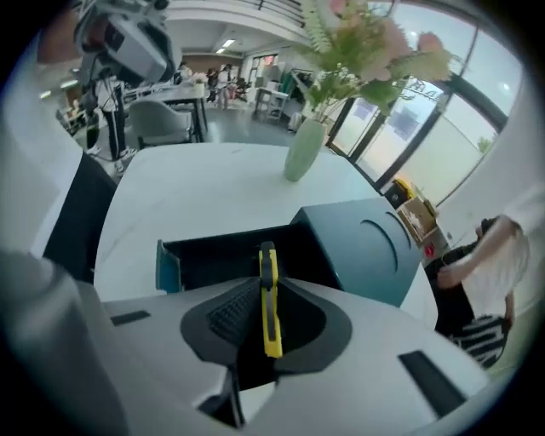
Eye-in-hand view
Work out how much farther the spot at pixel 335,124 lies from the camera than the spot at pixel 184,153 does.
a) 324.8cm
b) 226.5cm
b

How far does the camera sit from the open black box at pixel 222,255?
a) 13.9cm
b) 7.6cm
a

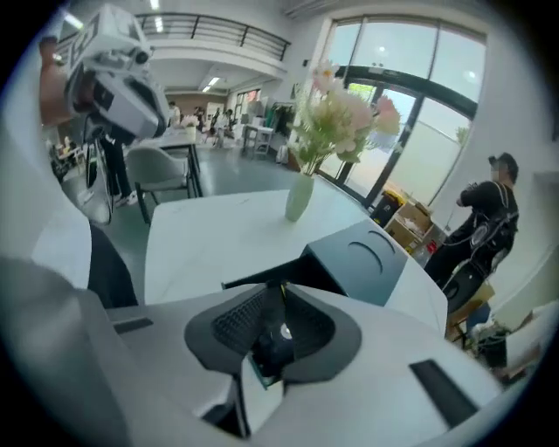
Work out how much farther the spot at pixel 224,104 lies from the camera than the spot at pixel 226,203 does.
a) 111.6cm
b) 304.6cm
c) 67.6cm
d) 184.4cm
b

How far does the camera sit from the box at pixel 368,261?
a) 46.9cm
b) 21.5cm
b

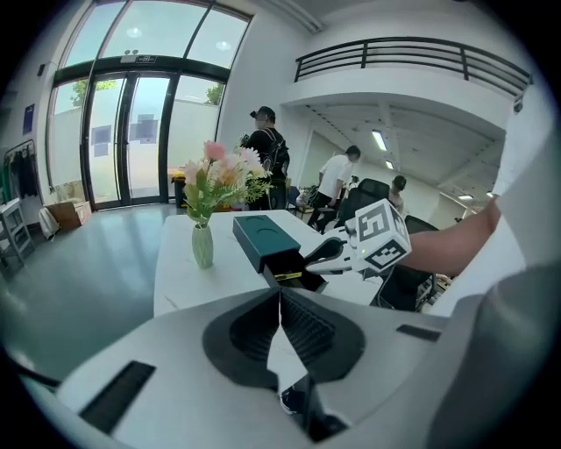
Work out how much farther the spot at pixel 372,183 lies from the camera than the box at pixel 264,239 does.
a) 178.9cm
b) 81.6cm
b

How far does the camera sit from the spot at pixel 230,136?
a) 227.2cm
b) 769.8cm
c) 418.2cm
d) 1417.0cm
a

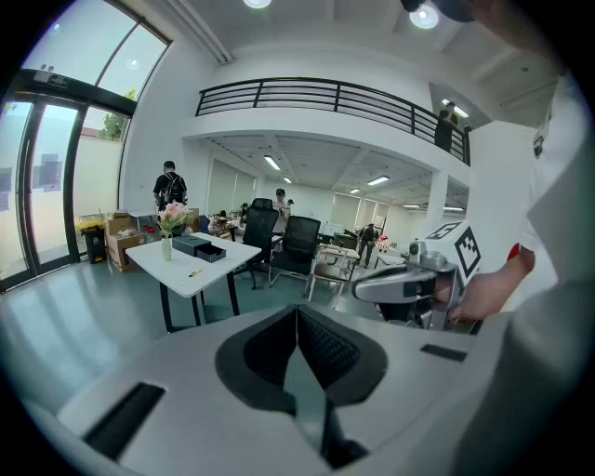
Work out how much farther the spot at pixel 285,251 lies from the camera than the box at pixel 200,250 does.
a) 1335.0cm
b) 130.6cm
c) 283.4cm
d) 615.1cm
b

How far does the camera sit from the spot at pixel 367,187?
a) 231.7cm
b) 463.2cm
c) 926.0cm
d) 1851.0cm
b

